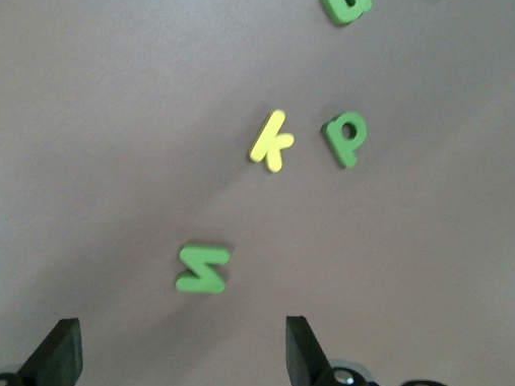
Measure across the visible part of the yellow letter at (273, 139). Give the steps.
Actual size ≈ 2.0 cm
Endpoints: (260, 132), (288, 147)
Size in pixels = sqrt((288 - 260)^2 + (147 - 132)^2) = 32 px
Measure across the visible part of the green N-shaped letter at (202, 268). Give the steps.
Actual size ≈ 3.2 cm
Endpoints: (200, 292), (205, 244)
Size in pixels = sqrt((205 - 200)^2 + (292 - 244)^2) = 48 px
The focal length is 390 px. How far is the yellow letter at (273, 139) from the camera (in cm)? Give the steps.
Distance = focal length * actual size / size in pixels = 390 * 2.0 / 32 = 24.4 cm
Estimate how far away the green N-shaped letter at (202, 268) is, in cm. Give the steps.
Distance = focal length * actual size / size in pixels = 390 * 3.2 / 48 = 26.0 cm
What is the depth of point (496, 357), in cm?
30.9
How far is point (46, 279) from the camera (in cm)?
24.7
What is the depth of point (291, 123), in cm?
24.8
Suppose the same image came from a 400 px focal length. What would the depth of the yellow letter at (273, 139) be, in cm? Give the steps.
Distance = focal length * actual size / size in pixels = 400 * 2.0 / 32 = 25.0 cm
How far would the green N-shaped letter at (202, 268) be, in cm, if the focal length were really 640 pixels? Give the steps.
Distance = focal length * actual size / size in pixels = 640 * 3.2 / 48 = 42.7 cm
